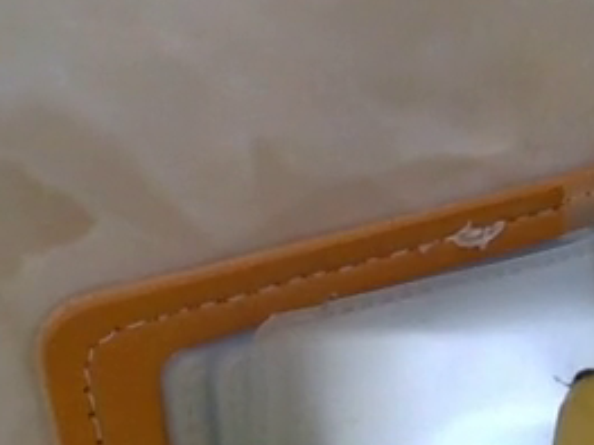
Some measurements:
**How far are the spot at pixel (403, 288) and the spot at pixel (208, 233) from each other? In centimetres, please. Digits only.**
2.3

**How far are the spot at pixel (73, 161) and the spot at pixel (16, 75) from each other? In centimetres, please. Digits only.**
0.9

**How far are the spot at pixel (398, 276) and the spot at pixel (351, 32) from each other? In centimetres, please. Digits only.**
2.6

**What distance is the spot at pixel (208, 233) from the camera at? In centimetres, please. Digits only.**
8.6

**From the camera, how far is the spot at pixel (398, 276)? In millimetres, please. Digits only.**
95

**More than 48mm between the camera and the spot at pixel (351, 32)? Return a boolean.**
True

